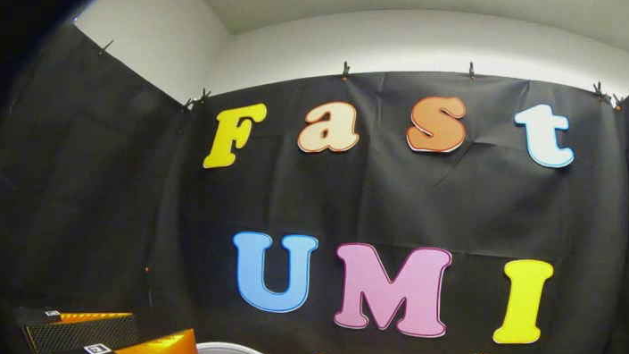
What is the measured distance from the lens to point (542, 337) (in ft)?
1.812

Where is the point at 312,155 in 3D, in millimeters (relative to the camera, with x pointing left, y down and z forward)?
(10, -103, 1190)

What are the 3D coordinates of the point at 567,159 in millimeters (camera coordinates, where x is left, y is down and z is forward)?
(-923, -137, 768)

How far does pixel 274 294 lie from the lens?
98.5 cm

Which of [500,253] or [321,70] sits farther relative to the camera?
[321,70]

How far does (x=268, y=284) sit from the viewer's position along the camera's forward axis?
1016 mm

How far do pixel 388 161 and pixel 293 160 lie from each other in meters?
0.411

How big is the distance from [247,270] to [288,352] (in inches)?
15.54

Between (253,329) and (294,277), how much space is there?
0.320 metres

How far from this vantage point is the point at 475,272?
74.4 centimetres

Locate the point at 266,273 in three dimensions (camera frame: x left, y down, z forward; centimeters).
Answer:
(20.1, 40.1, 103.7)

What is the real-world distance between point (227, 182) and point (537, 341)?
1.457 meters

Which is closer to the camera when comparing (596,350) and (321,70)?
(596,350)

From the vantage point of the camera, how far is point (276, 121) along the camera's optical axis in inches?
54.07

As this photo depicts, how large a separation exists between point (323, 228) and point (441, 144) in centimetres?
56.1

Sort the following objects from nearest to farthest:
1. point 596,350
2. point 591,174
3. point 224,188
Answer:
point 596,350 < point 591,174 < point 224,188

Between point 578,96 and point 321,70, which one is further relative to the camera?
point 321,70

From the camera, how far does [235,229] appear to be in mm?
1196

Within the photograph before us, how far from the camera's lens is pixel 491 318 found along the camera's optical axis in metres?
0.656

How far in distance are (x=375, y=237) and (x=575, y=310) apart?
77.1 cm

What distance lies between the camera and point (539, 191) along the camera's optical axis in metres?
0.760

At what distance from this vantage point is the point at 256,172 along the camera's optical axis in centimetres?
127.5

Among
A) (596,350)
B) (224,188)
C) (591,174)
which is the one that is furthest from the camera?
(224,188)
